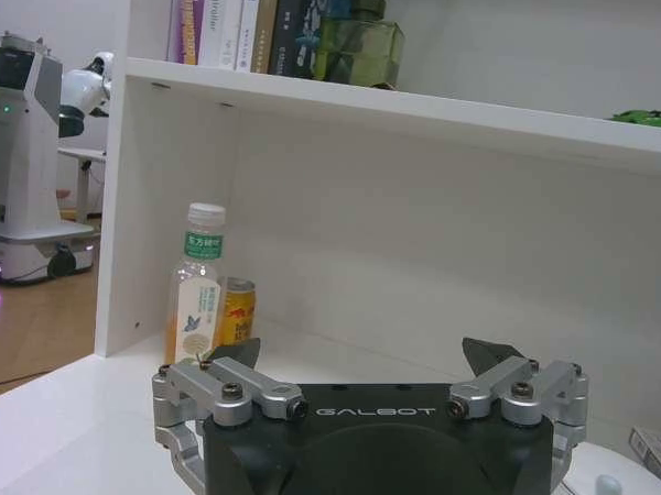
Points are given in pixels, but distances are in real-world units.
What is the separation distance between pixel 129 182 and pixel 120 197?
21 mm

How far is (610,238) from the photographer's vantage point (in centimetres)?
54.3

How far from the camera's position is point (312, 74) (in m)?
0.51

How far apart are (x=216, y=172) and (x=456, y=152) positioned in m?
0.35

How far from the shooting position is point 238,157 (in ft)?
2.28

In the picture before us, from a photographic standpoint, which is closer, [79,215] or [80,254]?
[80,254]

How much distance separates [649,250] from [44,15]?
4406 mm

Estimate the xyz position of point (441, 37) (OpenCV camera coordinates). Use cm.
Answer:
(14.9, -28.4, 57.6)

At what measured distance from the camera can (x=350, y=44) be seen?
19.41 inches

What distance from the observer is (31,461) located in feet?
1.18

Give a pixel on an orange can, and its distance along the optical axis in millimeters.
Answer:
(240, 310), 572 millimeters

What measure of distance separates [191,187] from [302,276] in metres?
0.22

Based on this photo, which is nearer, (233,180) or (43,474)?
(43,474)

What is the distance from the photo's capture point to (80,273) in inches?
111.84

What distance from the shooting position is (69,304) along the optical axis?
2.38m

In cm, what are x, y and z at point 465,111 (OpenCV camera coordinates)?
(11.2, -11.4, 35.7)

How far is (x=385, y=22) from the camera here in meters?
0.47

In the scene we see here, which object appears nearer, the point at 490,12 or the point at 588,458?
the point at 588,458
